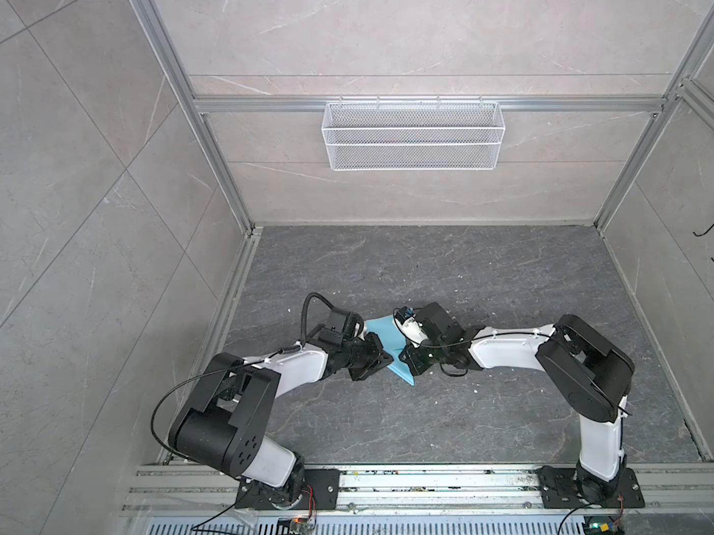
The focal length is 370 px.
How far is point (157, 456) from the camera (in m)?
0.833
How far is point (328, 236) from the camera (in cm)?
120.2
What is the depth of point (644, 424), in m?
0.834
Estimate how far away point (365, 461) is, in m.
0.787
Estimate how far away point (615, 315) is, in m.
1.023
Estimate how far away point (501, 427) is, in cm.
83.0
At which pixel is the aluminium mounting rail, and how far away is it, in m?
(168, 490), 0.759 m
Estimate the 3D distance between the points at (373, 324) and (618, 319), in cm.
67.0
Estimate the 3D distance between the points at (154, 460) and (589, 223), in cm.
139.1
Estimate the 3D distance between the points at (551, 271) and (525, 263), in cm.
8.0
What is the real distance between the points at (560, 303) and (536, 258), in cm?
16.7
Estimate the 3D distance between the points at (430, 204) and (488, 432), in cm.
69.0
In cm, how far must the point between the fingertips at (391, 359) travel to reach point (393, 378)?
4.5
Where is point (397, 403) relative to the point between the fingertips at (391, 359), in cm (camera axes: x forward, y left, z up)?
-4.4, -1.5, -8.9
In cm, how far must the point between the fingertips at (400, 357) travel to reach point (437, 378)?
10.4
